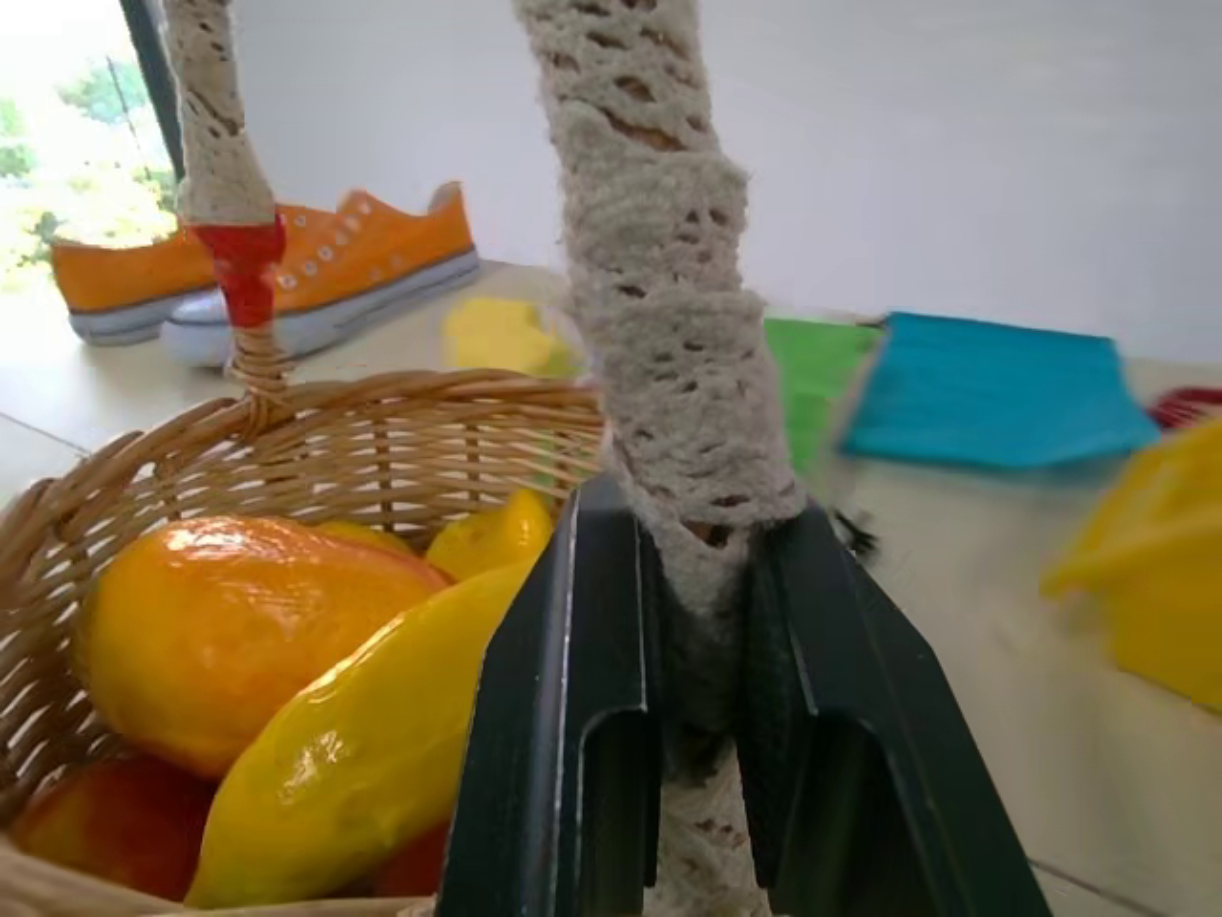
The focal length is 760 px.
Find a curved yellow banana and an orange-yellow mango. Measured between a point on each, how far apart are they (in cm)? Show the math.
Curved yellow banana: at (365, 747), depth ≈ 14.8 cm
Orange-yellow mango: at (231, 633), depth ≈ 18.9 cm
Gap across the image ≈ 4.8 cm
Depth gap = 18.9 - 14.8 = 4.1 cm
Straight-line distance = √(gap across the image² + depth gap²) = √(4.8² + 4.1²) = 6.3 cm
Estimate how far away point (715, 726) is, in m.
0.073
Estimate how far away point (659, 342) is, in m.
0.067
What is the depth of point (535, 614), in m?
0.064
